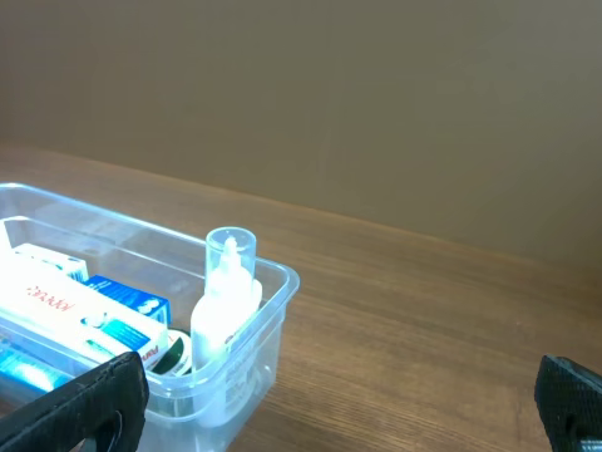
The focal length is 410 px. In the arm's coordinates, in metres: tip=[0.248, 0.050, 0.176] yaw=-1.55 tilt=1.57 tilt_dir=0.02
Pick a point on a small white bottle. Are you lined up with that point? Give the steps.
Small white bottle: pixel (226, 306)
Where the gripper would land, going straight down: below the picture
Error right in the picture ~ -0.065 m
Error up in the picture ~ 0.128 m
Picture right, in the arm's axes = (cos(yaw), sin(yaw)) = (cos(-1.55), sin(-1.55)) = (0.021, -1.000)
Picture up, in the arm's axes = (-sin(yaw), cos(yaw)) = (1.000, 0.021)
Move = error right * picture right + error up * picture up = -0.065 * (0.021, -1.000) + 0.128 * (1.000, 0.021) = (0.127, 0.068) m
New position = tip + move = (0.248, 0.050) + (0.127, 0.068) = (0.375, 0.118) m
Length of the move = sqrt(0.127**2 + 0.068**2) = 0.144 m
Lined up (within 0.02 m)? 0.144 >= 0.02, so no
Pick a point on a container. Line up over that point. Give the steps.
Container: pixel (148, 256)
Where the gripper would land, going straight down: below the picture
Error right in the picture ~ -0.165 m
Error up in the picture ~ 0.238 m
Picture right, in the arm's axes = (cos(yaw), sin(yaw)) = (cos(-1.55), sin(-1.55)) = (0.021, -1.000)
Picture up, in the arm's axes = (-sin(yaw), cos(yaw)) = (1.000, 0.021)
Move = error right * picture right + error up * picture up = -0.165 * (0.021, -1.000) + 0.238 * (1.000, 0.021) = (0.235, 0.170) m
New position = tip + move = (0.248, 0.050) + (0.235, 0.170) = (0.483, 0.220) m
Length of the move = sqrt(0.235**2 + 0.170**2) = 0.290 m
Already lined up (within 0.02 m)? 0.290 >= 0.02, so no
